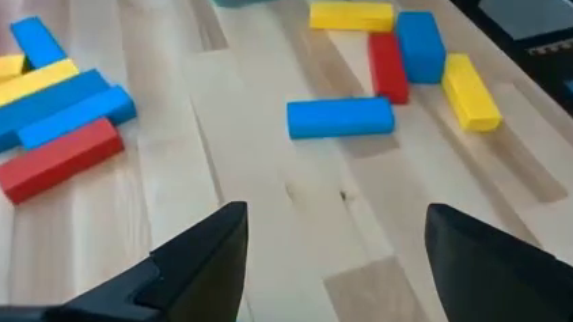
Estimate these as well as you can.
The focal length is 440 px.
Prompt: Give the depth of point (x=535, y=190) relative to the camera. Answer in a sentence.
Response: Its depth is about 286 millimetres.

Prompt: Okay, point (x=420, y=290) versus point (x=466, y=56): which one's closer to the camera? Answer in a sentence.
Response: Point (x=420, y=290) is closest.

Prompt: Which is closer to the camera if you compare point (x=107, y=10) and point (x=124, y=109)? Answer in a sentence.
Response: The nearer one is point (x=124, y=109).

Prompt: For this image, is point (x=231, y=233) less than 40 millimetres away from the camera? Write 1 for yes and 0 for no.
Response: 0

